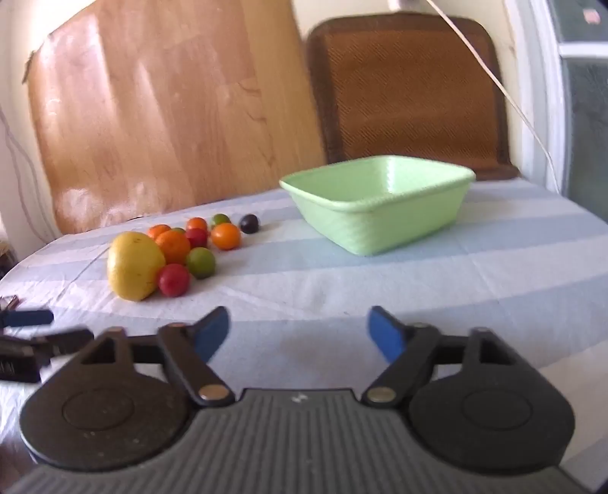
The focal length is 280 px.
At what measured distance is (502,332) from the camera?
0.440ft

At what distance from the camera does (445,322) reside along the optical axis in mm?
156

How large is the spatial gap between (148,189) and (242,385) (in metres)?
0.550

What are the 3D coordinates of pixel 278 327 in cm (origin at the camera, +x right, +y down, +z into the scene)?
(-1.2, 5.6, 18.4)

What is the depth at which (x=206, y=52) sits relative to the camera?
1.403 feet

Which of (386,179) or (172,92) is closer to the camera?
(386,179)

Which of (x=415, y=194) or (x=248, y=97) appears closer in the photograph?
(x=415, y=194)

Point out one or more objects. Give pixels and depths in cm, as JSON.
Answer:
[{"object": "brown woven-back chair", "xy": [410, 91], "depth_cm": 41.8}, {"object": "round table", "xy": [494, 243], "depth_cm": 21.6}, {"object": "wooden board", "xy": [163, 114], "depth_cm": 49.0}, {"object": "green plastic basin", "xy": [380, 205], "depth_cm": 20.0}]

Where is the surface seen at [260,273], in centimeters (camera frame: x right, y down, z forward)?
(-3.2, 2.6, 25.0)

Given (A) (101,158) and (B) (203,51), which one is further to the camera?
(A) (101,158)

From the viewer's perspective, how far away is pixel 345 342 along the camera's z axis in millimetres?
162

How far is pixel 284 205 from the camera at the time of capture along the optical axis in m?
0.428

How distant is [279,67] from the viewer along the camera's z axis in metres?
0.435

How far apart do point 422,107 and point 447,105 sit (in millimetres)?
52

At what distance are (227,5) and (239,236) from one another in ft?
1.472

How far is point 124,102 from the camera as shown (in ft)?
1.568

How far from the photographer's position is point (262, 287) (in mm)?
230

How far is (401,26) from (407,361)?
519mm
